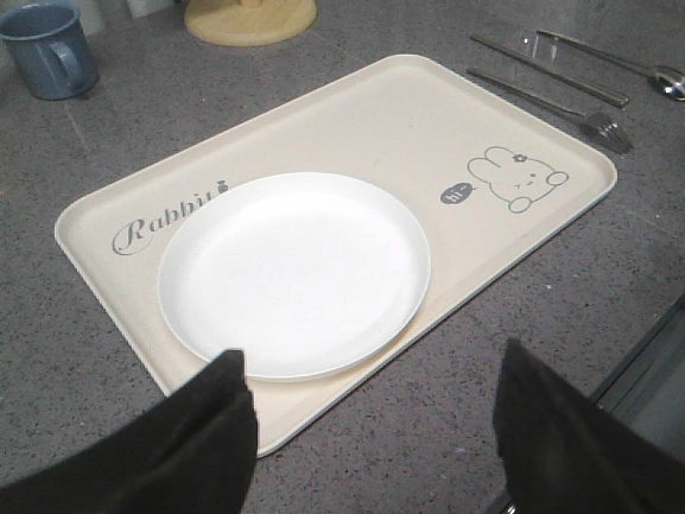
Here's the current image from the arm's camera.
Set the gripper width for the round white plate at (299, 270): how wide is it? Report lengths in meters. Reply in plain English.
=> I'd say 0.179 m.
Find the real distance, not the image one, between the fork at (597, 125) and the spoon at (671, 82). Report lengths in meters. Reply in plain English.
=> 0.102 m or so.
